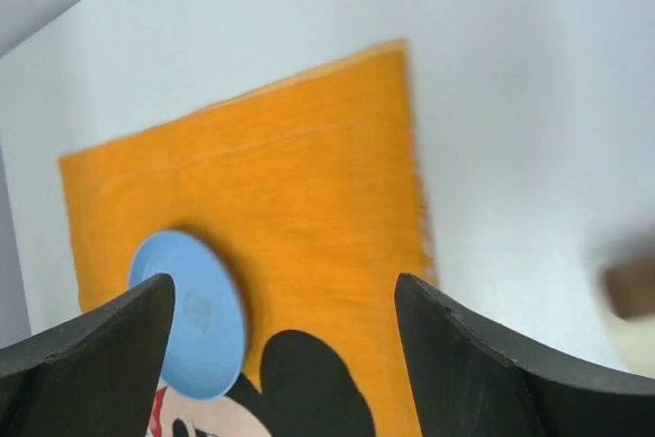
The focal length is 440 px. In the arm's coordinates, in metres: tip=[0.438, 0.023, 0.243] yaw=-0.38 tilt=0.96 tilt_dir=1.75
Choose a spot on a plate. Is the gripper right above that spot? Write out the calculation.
Plate: at (194, 313)
Going straight down, the gripper lands at: (467, 223)
Gap right in the image: about -0.306 m
Gap up in the image: about -0.132 m
Image right, in the arm's axes = (cos(yaw), sin(yaw)) = (cos(-0.38), sin(-0.38)) = (0.929, -0.371)
Image up, in the arm's axes = (-sin(yaw), cos(yaw)) = (0.371, 0.929)
Move = gap right * image right + gap up * image up = -0.306 * (0.929, -0.371) + (-0.132) * (0.371, 0.929) = (-0.333, -0.009) m
Goal = tip + move = (0.438, 0.023) + (-0.333, -0.009) = (0.105, 0.014) m
Distance to move = sqrt((-0.333)^2 + (-0.009)^2) = 0.333 m
Lined up (within 0.02 m)? 0.333 >= 0.02, so no
